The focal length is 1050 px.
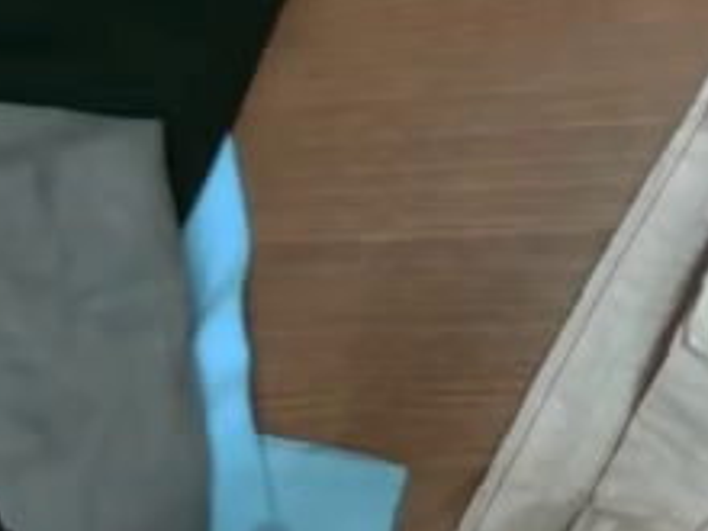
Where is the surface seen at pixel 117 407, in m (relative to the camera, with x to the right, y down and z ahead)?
(-0.083, 0.050, 0.398)

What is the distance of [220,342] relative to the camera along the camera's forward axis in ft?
1.375

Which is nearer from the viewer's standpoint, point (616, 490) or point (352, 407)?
point (616, 490)

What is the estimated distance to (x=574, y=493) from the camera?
39.2 centimetres

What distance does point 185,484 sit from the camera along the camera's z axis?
0.400 m

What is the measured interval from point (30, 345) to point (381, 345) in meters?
0.127

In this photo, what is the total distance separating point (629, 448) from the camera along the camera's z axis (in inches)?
15.06

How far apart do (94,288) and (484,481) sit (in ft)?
0.526

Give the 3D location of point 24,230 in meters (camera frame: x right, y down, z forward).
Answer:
(-0.117, -0.014, 0.402)

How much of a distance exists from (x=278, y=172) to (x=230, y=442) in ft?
0.358

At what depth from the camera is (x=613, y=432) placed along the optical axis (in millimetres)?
392

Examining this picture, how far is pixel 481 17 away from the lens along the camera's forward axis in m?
0.429

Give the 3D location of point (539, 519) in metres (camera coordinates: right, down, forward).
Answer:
(0.070, 0.095, 0.393)

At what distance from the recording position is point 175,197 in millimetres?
424

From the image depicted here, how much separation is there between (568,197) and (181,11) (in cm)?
16.8

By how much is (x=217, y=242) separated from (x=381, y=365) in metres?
0.082

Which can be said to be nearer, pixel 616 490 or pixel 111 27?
pixel 616 490

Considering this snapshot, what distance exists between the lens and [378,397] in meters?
0.414

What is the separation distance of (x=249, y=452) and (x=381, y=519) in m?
0.056

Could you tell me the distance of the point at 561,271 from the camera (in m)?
0.405

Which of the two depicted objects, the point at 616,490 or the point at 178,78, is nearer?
the point at 616,490
